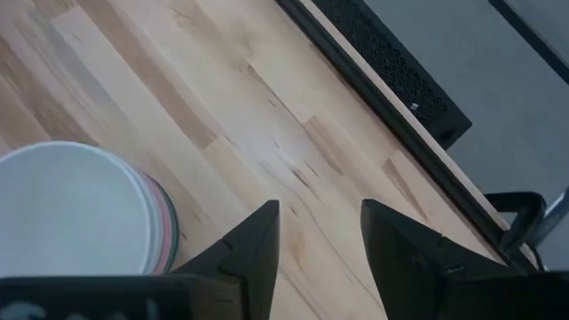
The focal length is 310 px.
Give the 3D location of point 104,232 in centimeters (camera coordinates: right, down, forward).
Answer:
(-14.0, 5.6, 24.0)

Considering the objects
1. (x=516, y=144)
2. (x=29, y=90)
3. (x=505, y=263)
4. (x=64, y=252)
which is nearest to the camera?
(x=64, y=252)

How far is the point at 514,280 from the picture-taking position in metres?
0.041

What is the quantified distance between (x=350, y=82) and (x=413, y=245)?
40.3 cm

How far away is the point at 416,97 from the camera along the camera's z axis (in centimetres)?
76.3

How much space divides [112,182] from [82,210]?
0.103ft

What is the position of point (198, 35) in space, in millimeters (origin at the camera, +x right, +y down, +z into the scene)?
(-122, -178, 435)

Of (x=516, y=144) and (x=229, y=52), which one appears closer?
(x=229, y=52)

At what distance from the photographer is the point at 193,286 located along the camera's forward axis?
1.46 inches

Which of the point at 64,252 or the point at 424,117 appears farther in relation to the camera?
the point at 424,117

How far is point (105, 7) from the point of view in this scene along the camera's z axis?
1.400ft

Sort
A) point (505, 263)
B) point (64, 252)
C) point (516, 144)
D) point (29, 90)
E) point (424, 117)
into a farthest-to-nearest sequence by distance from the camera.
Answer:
point (516, 144), point (424, 117), point (505, 263), point (29, 90), point (64, 252)

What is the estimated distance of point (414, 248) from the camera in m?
0.068

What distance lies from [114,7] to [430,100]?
70.2cm

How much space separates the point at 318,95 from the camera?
1.441 feet

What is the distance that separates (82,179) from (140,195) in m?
0.047

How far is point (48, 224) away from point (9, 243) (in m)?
0.028

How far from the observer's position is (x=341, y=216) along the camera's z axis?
41.4 cm

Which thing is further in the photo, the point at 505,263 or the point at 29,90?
the point at 505,263

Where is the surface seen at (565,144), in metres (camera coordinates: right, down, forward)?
(1.412, -0.078, 1.485)

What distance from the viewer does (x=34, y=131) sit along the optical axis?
38.7cm

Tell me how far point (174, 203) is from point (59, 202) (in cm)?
15.9

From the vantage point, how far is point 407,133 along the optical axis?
0.430 m
